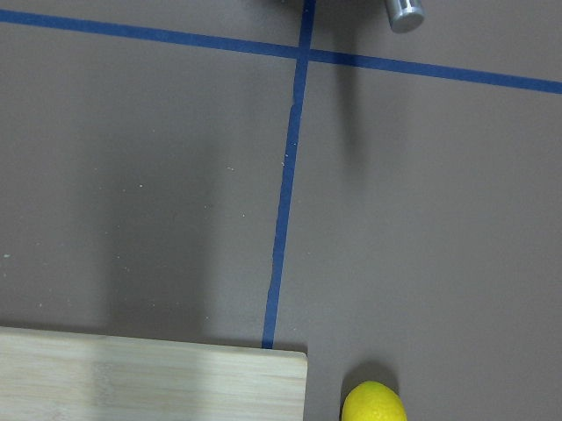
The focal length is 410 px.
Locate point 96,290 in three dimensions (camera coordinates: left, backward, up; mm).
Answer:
(160, -350, -70)

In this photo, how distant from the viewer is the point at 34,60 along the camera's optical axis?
33.9 centimetres

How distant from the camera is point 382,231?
0.35 metres

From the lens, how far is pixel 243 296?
35.3 cm

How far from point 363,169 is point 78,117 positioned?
0.25 m

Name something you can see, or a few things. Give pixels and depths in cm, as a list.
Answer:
- cutting board [150, 386]: 33.9 cm

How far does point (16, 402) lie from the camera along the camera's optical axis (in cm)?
33.4

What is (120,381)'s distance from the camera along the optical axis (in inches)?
13.30

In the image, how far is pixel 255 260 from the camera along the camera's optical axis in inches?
13.85

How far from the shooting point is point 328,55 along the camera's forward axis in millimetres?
345

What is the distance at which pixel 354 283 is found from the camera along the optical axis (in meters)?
0.35

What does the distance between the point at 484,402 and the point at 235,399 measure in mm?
220

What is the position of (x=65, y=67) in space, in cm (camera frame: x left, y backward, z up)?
(18.2, -34.0, 11.9)

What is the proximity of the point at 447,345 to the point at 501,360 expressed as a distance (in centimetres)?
5.1

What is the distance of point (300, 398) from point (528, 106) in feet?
1.05
